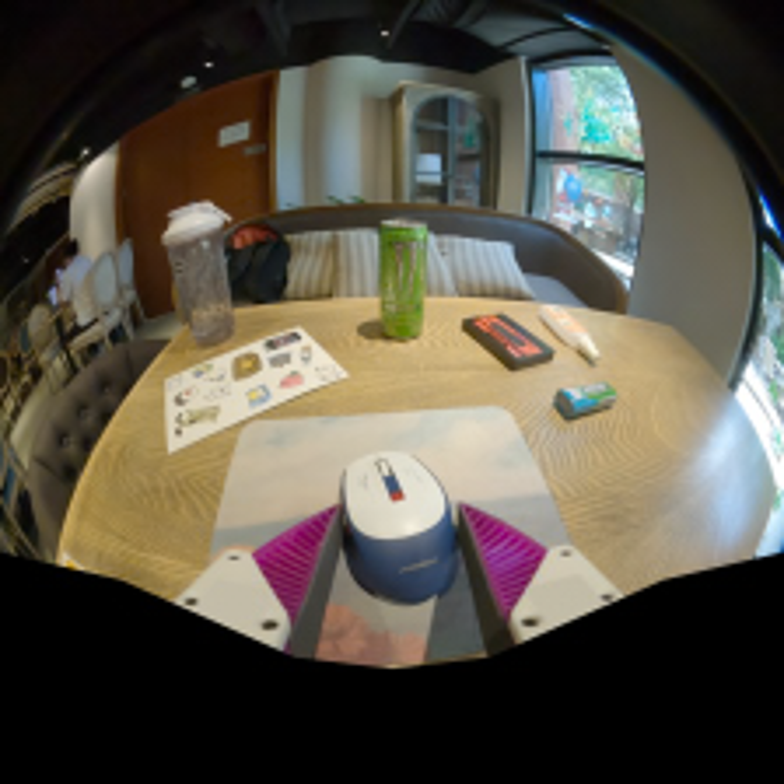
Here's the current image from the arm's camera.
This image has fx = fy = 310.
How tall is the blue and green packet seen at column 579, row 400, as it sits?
about 2.4 cm
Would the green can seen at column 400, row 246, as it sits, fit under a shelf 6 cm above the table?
no
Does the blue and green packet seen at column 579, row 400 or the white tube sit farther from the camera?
the white tube
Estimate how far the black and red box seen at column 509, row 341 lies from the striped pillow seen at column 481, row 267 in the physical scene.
about 89.4 cm
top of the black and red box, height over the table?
about 1.7 cm
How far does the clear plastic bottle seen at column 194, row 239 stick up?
about 21.1 cm
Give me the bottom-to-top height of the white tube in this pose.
about 2.2 cm
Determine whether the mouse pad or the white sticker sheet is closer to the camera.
the mouse pad
